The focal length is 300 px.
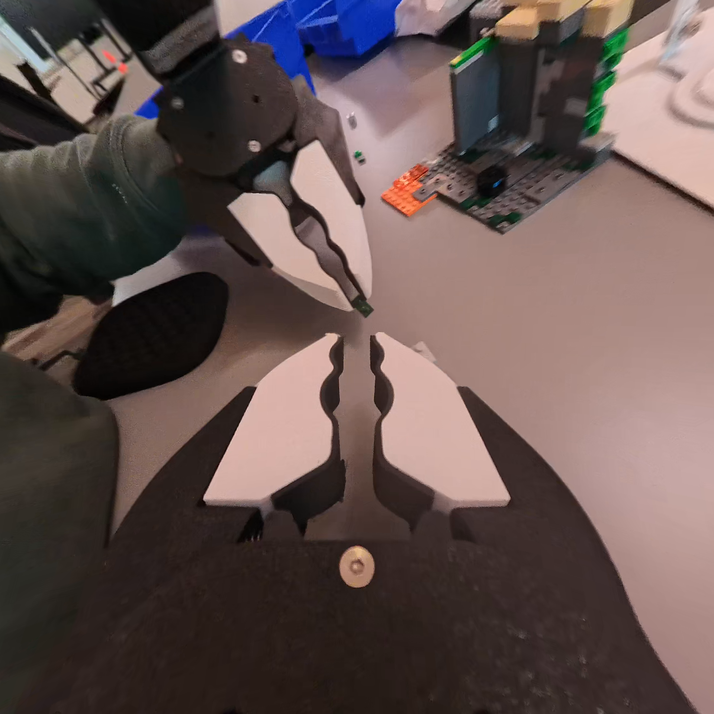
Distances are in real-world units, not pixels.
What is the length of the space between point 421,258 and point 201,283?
224 mm

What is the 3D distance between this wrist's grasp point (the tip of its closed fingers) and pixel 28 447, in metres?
0.261

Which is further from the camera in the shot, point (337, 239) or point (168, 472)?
point (337, 239)

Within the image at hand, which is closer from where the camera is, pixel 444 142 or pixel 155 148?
pixel 155 148

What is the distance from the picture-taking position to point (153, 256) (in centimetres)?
29.9

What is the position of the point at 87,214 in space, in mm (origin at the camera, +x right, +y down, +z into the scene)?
(-226, -120, 251)

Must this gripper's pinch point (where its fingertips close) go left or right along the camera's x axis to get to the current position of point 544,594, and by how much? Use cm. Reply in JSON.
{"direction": "right", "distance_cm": 2.9}

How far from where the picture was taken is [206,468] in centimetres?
7.0

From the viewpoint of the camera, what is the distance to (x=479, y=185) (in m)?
0.238

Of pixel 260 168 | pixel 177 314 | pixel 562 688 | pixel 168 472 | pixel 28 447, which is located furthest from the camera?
pixel 177 314

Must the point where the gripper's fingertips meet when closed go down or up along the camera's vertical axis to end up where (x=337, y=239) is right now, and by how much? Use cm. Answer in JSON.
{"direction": "up", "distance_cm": 6.2}

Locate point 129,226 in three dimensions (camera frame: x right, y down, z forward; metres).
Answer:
(-0.199, -0.114, 0.262)

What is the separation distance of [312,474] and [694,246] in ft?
0.810

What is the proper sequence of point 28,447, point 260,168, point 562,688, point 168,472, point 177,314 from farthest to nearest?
point 177,314, point 28,447, point 260,168, point 168,472, point 562,688

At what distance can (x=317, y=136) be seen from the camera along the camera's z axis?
0.558ft

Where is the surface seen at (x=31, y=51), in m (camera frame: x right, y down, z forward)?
(-4.133, -3.874, 3.798)

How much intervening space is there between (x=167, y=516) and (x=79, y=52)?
21.385ft

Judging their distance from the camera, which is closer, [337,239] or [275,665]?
[275,665]

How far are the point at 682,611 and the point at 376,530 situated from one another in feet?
0.402

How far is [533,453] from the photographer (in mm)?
74

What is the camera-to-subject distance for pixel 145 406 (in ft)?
0.914

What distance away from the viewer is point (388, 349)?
0.113 metres

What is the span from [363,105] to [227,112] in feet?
1.109

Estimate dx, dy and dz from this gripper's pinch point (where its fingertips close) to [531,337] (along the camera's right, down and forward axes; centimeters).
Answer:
(10.6, -0.3, 3.8)

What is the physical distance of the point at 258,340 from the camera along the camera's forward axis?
0.266m

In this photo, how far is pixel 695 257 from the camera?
170 millimetres

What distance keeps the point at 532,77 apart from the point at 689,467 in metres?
0.268
